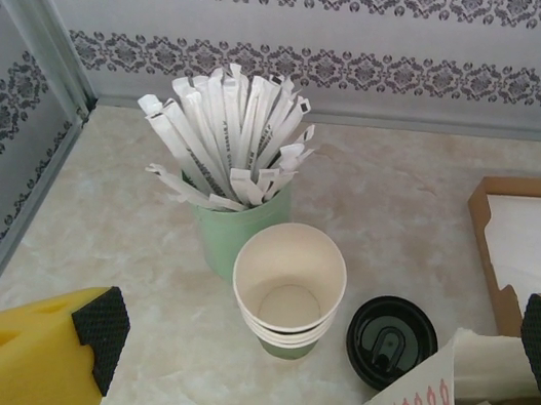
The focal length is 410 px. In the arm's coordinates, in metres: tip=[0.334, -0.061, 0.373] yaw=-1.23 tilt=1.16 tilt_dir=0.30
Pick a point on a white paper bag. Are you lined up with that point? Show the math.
White paper bag: at (431, 388)
Going straight down, the gripper lands: below the picture
Gap right in the picture ≈ 0.068 m
Gap up in the picture ≈ 0.010 m
Picture right, in the arm's axes = (cos(yaw), sin(yaw)) = (cos(-1.23), sin(-1.23)) = (0.334, -0.942)
Picture up, in the arm's axes = (-sin(yaw), cos(yaw)) = (0.942, 0.334)
Move = gap right × picture right + gap up × picture up = 0.068 × (0.334, -0.942) + 0.010 × (0.942, 0.334) = (0.032, -0.061) m
Goal = tip + move = (0.334, -0.061) + (0.032, -0.061) = (0.366, -0.122) m
Length of the move = √(0.032² + (-0.061)²) = 0.069 m
Lined up (within 0.02 m)? 0.069 ≥ 0.02, so no
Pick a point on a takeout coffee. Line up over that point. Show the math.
Takeout coffee: at (391, 339)
Going straight down, the gripper lands: below the picture
Gap right in the picture ≈ 0.107 m
Gap up in the picture ≈ 0.097 m
Picture right, in the arm's axes = (cos(yaw), sin(yaw)) = (cos(-1.23), sin(-1.23)) = (0.334, -0.942)
Picture up, in the arm's axes = (-sin(yaw), cos(yaw)) = (0.942, 0.334)
Move = gap right × picture right + gap up × picture up = 0.107 × (0.334, -0.942) + 0.097 × (0.942, 0.334) = (0.127, -0.068) m
Goal = tip + move = (0.334, -0.061) + (0.127, -0.068) = (0.461, -0.129) m
Length of the move = √(0.127² + (-0.068)²) = 0.144 m
Lined up before moving (within 0.02 m)? 0.144 ≥ 0.02, so no
